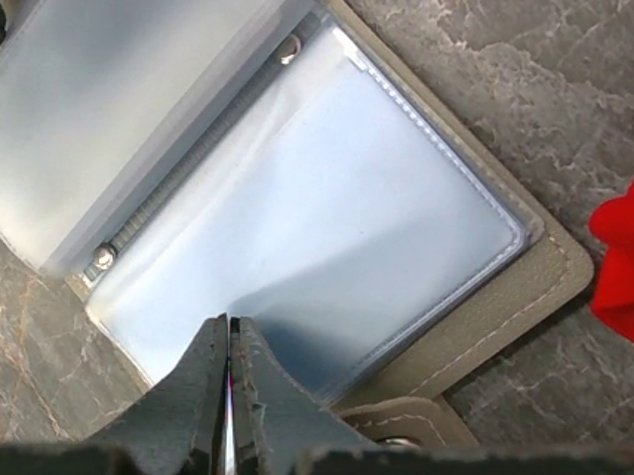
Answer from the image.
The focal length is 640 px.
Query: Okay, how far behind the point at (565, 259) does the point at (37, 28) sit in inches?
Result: 1.2
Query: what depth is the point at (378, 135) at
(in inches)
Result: 5.3
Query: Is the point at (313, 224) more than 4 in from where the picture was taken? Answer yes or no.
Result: Yes.
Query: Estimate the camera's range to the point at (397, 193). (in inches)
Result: 5.3
